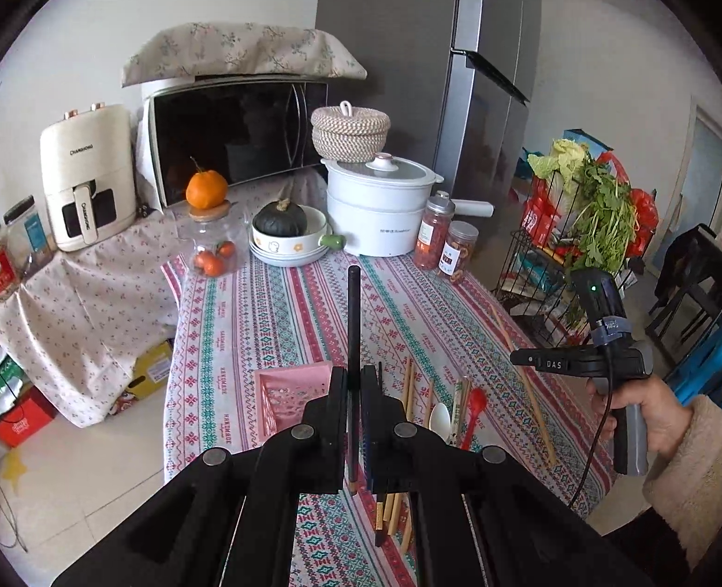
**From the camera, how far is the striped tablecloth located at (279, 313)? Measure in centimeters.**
45.5 centimeters

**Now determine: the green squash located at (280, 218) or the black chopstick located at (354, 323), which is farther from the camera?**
The green squash

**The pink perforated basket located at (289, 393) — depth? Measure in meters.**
0.283 meters

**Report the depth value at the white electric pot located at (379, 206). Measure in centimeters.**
52.3 centimeters

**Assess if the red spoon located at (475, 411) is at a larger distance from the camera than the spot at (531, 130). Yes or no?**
No

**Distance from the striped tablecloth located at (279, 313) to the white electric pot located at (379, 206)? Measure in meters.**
0.268 meters

